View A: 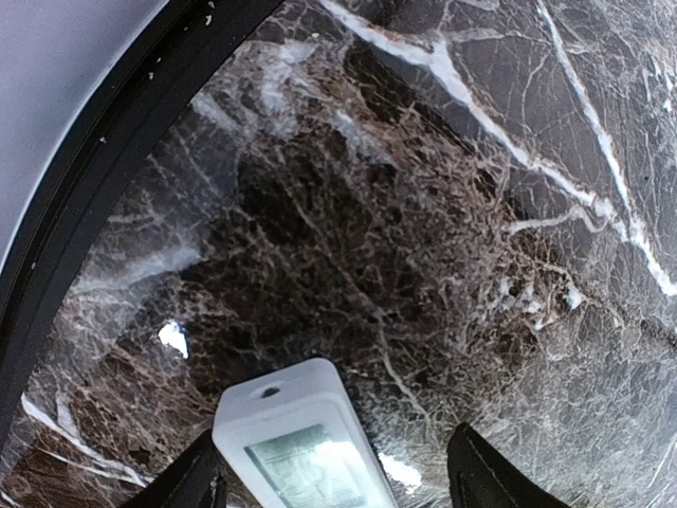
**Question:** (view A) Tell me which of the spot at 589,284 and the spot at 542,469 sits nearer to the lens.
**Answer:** spot at 589,284

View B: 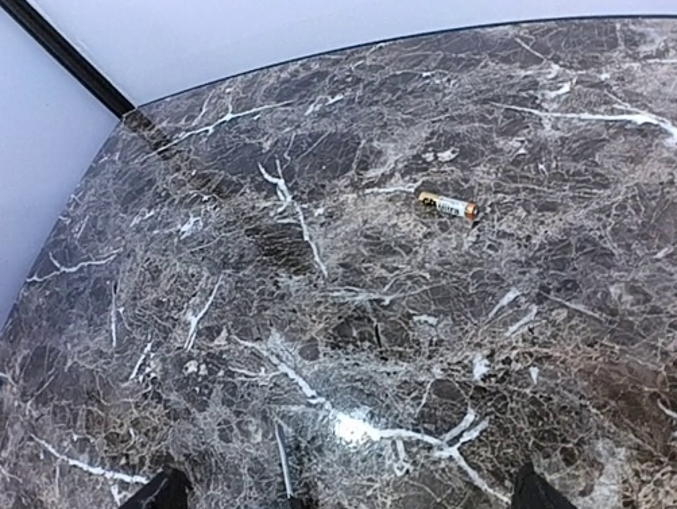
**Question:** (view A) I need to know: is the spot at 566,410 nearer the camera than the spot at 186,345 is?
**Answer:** no

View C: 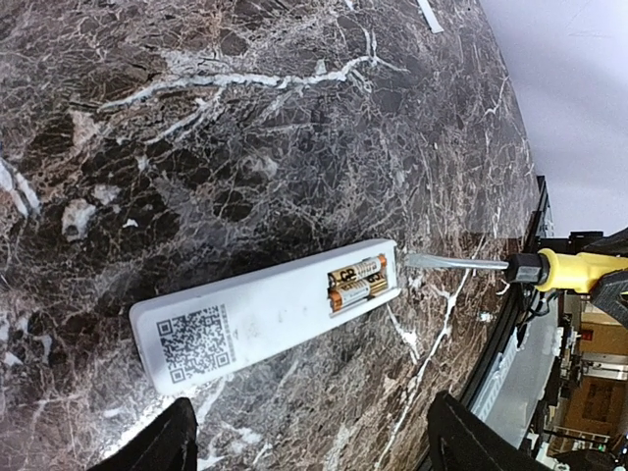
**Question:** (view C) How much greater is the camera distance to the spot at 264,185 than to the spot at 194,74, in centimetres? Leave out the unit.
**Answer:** 2.5

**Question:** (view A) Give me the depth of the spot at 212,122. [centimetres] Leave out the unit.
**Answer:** 8.1

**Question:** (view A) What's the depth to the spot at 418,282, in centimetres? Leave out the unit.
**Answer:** 9.6

